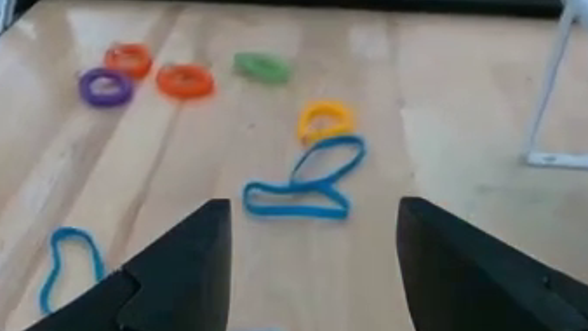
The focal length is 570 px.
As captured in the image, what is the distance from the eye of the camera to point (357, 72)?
1.787 ft

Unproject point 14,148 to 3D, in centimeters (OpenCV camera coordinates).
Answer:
(-22.1, -1.3, 42.9)

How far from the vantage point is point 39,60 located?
54.2 centimetres

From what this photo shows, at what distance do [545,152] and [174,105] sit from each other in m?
0.305

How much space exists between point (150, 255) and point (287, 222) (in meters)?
0.304

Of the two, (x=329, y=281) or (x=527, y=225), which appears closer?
(x=329, y=281)

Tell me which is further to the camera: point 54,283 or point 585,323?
point 54,283

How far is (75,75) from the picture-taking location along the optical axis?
520 millimetres

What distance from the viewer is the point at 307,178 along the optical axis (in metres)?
0.417

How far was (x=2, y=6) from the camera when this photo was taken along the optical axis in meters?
0.591

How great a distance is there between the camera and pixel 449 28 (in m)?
0.625

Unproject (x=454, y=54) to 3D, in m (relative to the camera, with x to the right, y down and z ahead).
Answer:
(0.163, -0.113, 0.577)

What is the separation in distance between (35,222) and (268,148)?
17.7 cm

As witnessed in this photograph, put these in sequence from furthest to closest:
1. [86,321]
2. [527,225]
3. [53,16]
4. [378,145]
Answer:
[53,16]
[378,145]
[527,225]
[86,321]

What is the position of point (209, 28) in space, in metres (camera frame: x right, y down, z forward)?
(-0.094, -0.151, 0.608)

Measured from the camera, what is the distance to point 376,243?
1.211 ft

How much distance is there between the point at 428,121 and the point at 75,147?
11.45 inches

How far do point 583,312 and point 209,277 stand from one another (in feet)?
0.154

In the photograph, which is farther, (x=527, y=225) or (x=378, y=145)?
(x=378, y=145)

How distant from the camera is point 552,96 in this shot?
518mm

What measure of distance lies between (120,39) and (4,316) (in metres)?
0.349

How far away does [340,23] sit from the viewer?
24.79 inches

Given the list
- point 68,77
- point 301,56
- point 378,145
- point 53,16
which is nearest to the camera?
point 378,145
